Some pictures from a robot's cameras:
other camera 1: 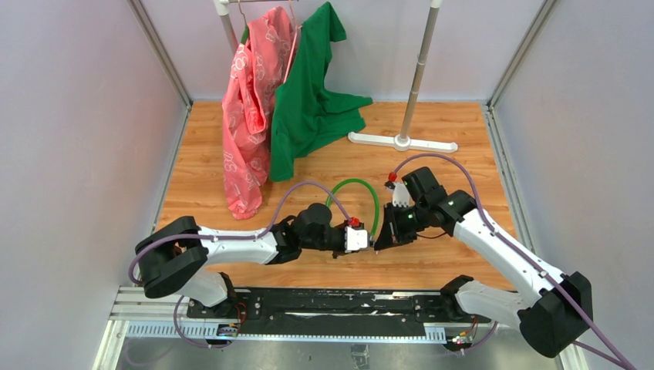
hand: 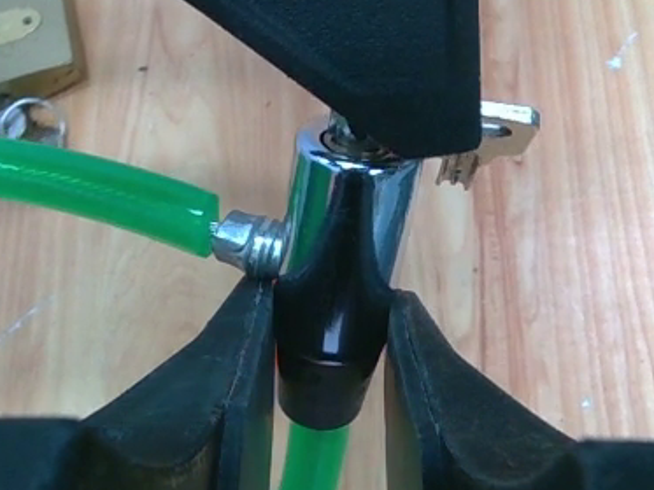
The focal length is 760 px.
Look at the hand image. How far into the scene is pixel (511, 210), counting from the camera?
0.241 m, roughly.
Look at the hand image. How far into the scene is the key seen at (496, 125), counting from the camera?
0.117 m, roughly.
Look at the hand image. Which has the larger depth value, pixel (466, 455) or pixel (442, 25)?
I think pixel (442, 25).
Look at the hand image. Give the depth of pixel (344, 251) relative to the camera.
Its depth is about 0.121 m.
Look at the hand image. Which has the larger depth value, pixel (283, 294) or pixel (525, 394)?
Pixel (525, 394) is further.
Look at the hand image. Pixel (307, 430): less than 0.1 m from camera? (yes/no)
no
